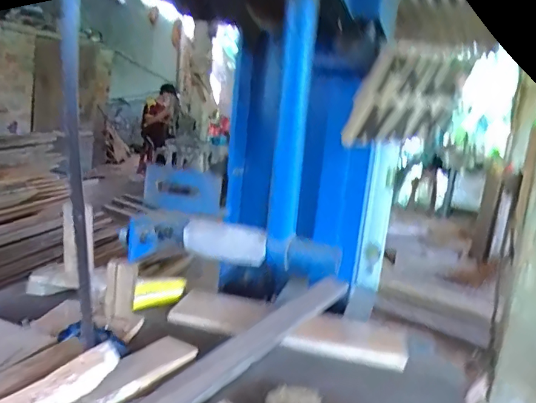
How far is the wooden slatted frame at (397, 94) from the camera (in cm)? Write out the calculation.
Endpoints: (352, 102), (454, 102)
True span ≈ 14.0 cm
Span in the image = 454 - 352 = 102 px
Focal length ≈ 470 px
Depth = focal length × true span / span in the image = 470 × 14.0 / 102 = 64.5 cm
